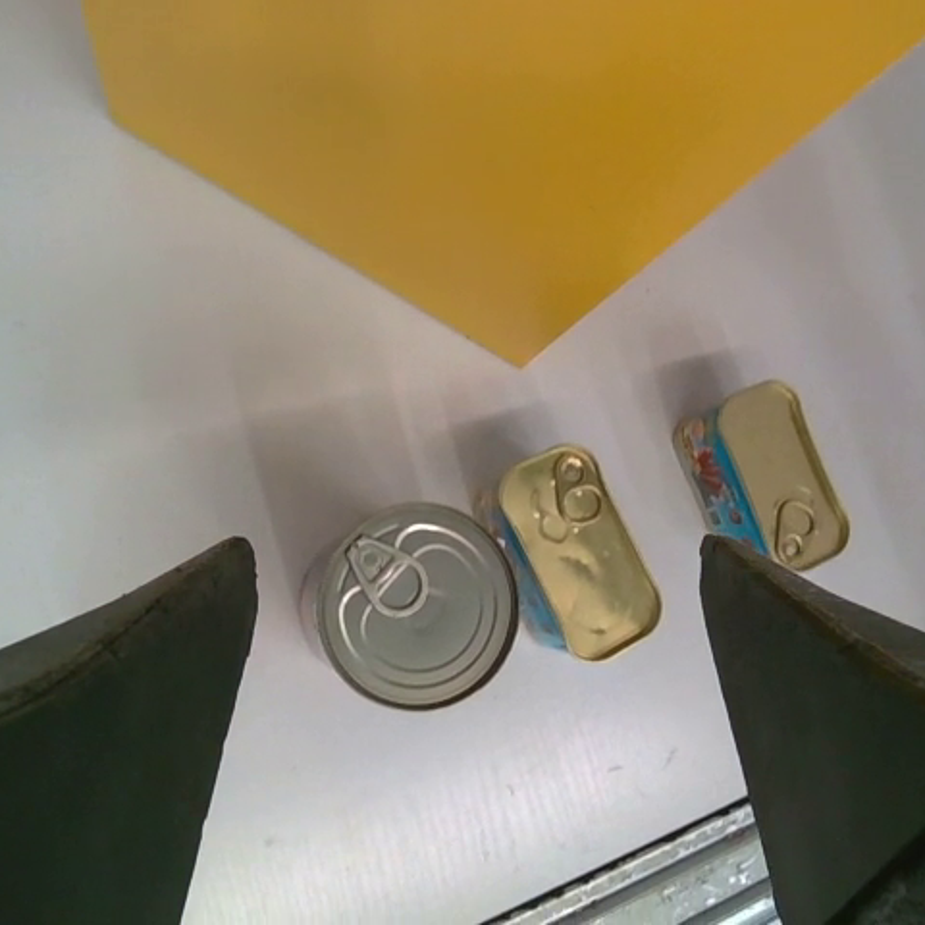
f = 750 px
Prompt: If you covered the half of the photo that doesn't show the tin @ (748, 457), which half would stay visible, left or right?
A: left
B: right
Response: B: right

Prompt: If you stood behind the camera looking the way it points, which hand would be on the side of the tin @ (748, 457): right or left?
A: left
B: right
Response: B: right

